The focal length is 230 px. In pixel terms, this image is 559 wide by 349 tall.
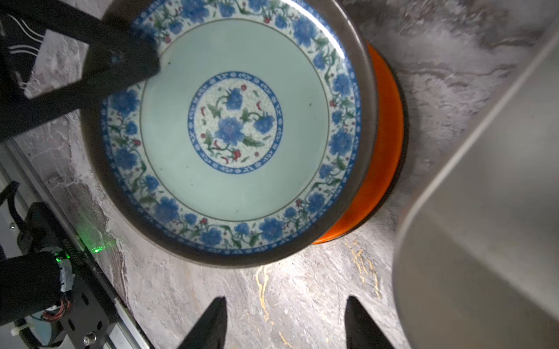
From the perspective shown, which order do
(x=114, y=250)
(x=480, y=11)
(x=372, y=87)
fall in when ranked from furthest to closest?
(x=114, y=250) → (x=480, y=11) → (x=372, y=87)

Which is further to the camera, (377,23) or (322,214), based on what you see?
(377,23)

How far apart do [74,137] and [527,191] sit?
449 millimetres

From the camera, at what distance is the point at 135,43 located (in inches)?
4.73

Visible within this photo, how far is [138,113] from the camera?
0.431 ft

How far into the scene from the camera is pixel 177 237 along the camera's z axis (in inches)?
5.05

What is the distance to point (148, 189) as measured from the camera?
0.432 ft

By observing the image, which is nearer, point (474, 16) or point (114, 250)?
point (474, 16)

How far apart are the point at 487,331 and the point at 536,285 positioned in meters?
0.037

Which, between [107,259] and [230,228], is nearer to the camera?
[230,228]

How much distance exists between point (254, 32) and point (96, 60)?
81 mm

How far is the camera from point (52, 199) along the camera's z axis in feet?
1.066

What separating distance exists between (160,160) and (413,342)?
0.476ft

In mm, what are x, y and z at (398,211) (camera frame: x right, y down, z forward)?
(84, 25, 162)

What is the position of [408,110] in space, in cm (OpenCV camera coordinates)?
(9.0, -4.2, 16.2)

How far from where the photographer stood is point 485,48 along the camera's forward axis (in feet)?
0.480

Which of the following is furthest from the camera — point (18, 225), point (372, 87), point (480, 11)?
point (18, 225)

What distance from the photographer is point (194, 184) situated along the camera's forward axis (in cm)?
13.6

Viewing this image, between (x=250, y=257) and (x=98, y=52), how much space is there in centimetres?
12.3

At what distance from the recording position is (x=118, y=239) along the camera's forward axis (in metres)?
0.272

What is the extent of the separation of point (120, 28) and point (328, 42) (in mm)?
106

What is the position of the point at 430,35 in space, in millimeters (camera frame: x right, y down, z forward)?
(103, -89, 158)

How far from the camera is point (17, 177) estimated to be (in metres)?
0.354
